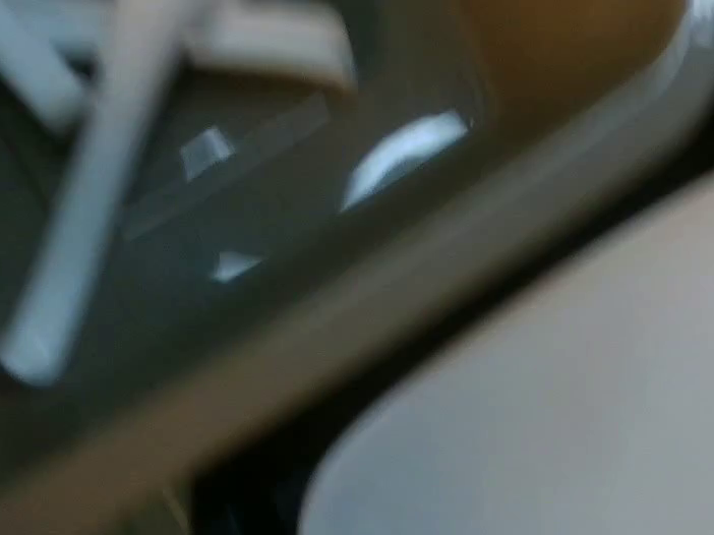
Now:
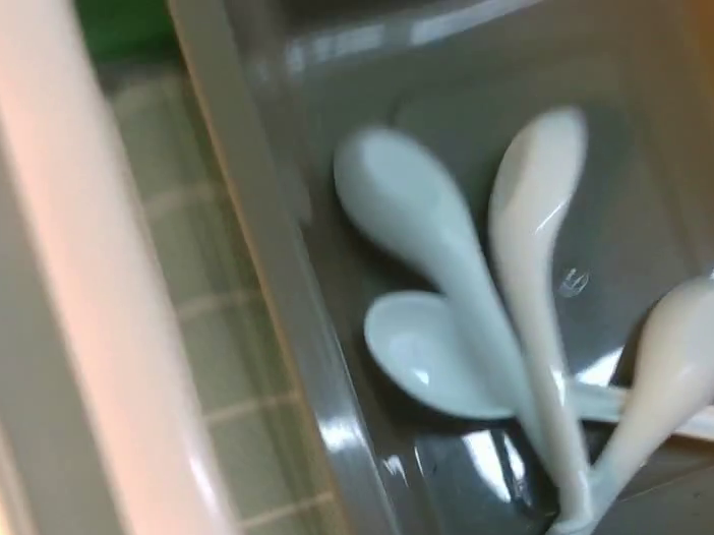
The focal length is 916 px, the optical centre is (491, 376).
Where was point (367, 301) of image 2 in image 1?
out of view
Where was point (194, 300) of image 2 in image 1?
out of view
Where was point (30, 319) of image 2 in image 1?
out of view
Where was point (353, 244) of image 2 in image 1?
out of view
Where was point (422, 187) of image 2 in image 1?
out of view
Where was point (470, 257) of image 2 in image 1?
out of view
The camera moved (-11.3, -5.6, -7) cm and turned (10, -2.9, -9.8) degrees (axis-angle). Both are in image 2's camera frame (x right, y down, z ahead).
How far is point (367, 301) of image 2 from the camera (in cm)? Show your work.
Same point in image 1: out of view, so can't triangulate
Depth ~ 33.6 cm
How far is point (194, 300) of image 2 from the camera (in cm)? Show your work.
Same point in image 1: out of view, so can't triangulate
Depth ~ 33.0 cm
